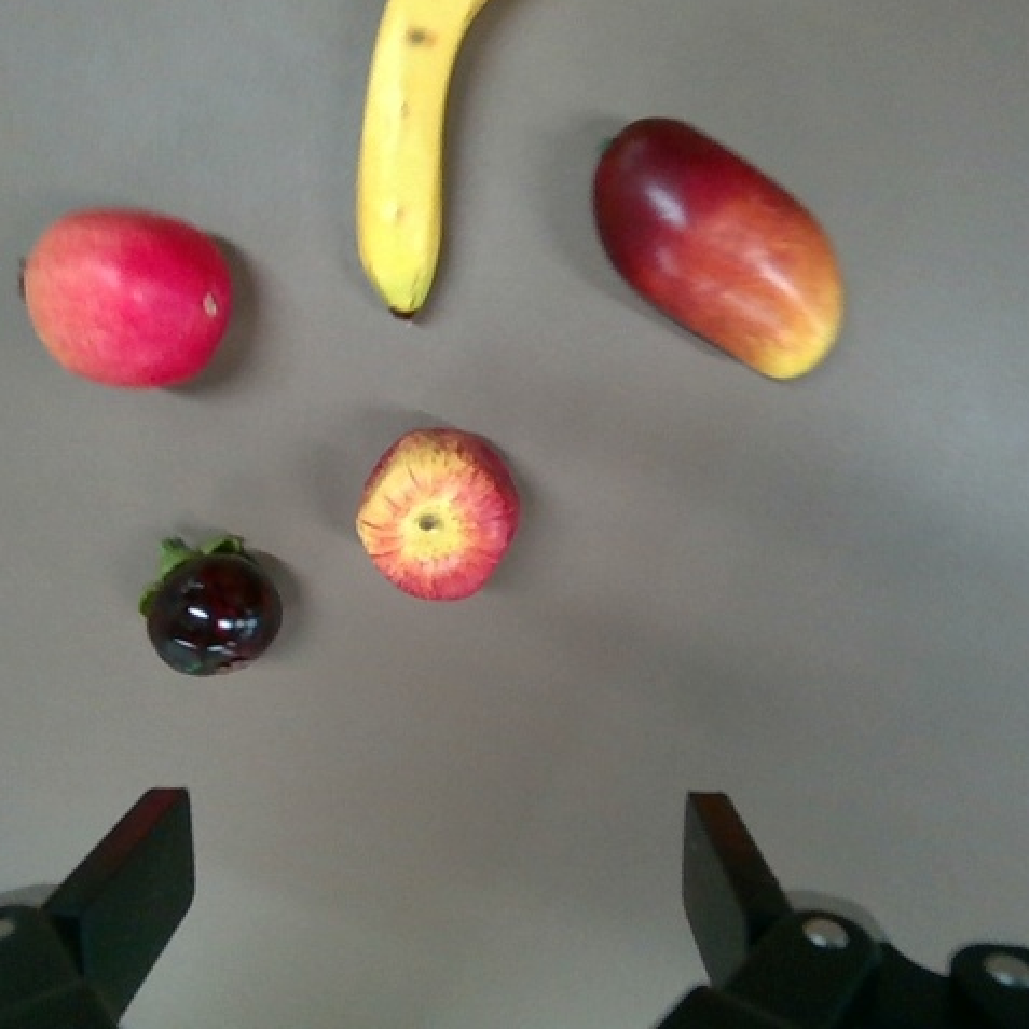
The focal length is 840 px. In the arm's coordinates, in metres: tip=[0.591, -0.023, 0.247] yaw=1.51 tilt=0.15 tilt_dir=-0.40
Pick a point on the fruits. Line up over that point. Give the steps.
Fruits: at (438, 516)
Spot straight below the gripper: (488, 563)
Error right in the image ≈ -0.020 m
Error up in the image ≈ 0.021 m
Image right, in the arm's axes = (cos(yaw), sin(yaw)) = (cos(1.51), sin(1.51)) = (0.061, 0.998)
Image up, in the arm's axes = (-sin(yaw), cos(yaw)) = (-0.998, 0.061)
Move = error right × image right + error up × image up = -0.020 × (0.061, 0.998) + 0.021 × (-0.998, 0.061) = (-0.022, -0.019) m
Target = tip + move = (0.591, -0.023) + (-0.022, -0.019) = (0.569, -0.042) m
Distance to move = √((-0.022)² + (-0.019)²) = 0.029 m
Already lined up (within 0.02 m)? 0.029 ≥ 0.02, so no
